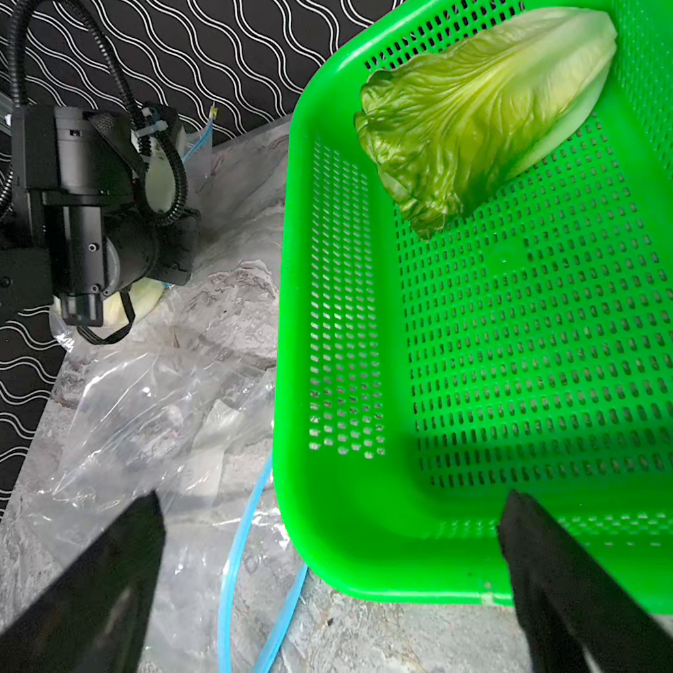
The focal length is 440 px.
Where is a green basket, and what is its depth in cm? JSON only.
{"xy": [404, 573], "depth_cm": 18.1}
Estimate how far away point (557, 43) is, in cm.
26.9
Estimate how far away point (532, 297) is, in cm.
28.9
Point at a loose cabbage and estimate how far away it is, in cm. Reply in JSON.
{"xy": [479, 107], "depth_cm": 26.7}
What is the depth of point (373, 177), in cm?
41.1
